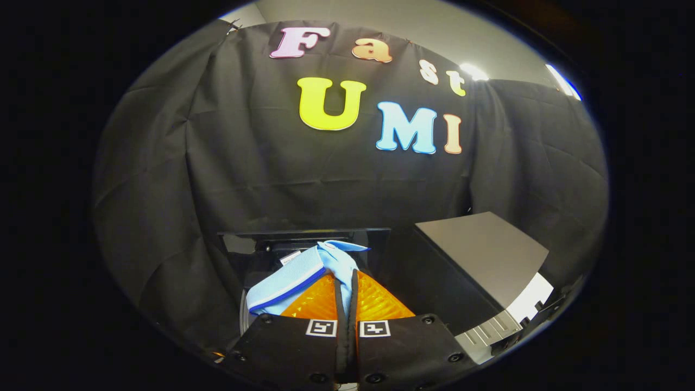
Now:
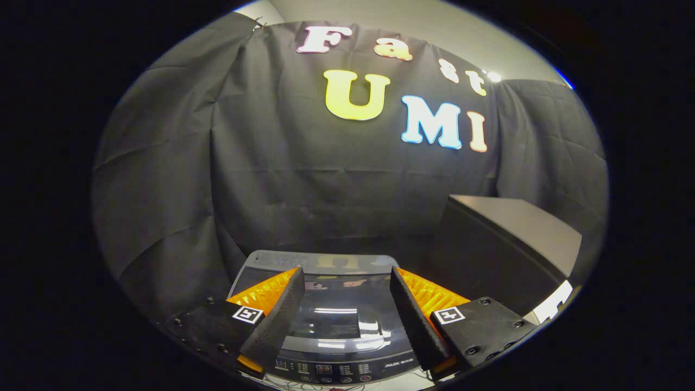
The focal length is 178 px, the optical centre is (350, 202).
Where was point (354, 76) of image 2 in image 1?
[329, 83]
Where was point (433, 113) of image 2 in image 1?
[409, 119]
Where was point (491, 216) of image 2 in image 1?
[451, 248]
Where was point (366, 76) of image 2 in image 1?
[341, 83]
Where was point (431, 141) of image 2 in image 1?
[405, 148]
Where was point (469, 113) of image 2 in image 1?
[446, 116]
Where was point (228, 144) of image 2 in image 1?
[206, 164]
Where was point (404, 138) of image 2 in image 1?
[378, 146]
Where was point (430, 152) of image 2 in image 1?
[404, 159]
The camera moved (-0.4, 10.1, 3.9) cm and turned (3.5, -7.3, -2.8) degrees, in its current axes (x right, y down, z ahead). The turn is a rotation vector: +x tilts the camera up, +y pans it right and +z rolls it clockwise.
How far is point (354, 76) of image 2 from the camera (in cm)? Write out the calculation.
In image 1: (329, 83)
Lens distortion: too large to triangulate
Depth by eye ≈ 63.8 cm
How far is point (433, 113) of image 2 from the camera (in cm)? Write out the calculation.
In image 1: (409, 119)
Lens distortion: too large to triangulate
Depth by eye ≈ 75.5 cm
